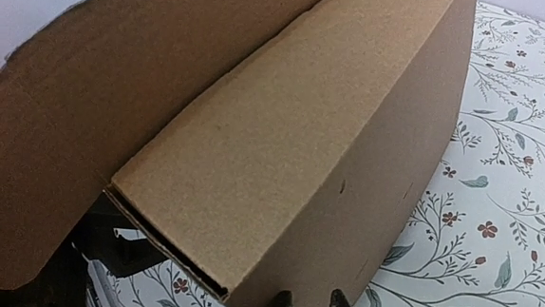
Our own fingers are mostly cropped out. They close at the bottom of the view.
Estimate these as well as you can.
Still short of the box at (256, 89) after the jaws advance 3 cm straight ahead? Write 1 for yes and 0 for no.
1
What planar move lines the claw up with the box, no forward motion? Answer in a sentence.
For a straight-on approach to the box, shift the end effector 1.8 cm to the left and 5.5 cm up.
